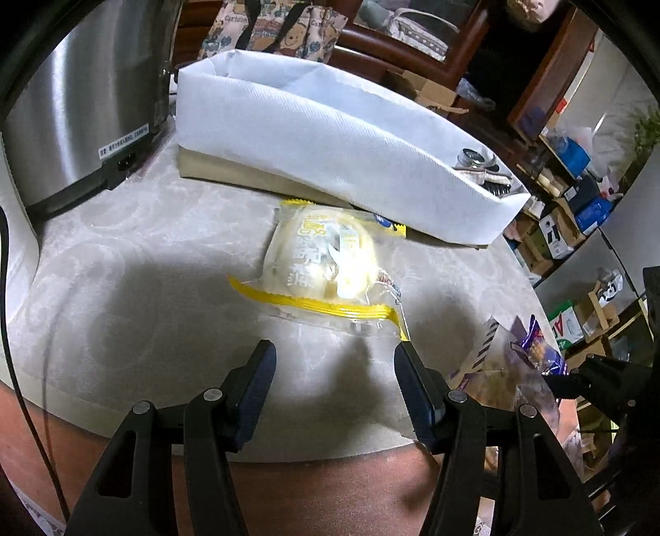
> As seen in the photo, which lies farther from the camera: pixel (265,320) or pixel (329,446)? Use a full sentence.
Ranking pixel (265,320) and pixel (329,446) by depth, the farther comes out as pixel (265,320).
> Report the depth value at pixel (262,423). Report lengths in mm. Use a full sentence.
The distance from the camera to pixel (262,423) is 105 millimeters.
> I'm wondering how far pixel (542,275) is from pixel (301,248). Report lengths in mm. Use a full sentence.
The direct distance between pixel (301,248) and pixel (542,275) works out to 1716 millimeters.
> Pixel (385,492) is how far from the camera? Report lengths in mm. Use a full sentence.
The distance from the camera to pixel (385,492) is 98 millimeters.
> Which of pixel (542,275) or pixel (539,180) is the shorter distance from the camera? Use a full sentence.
Of pixel (542,275) and pixel (539,180), nearest the camera position is pixel (539,180).
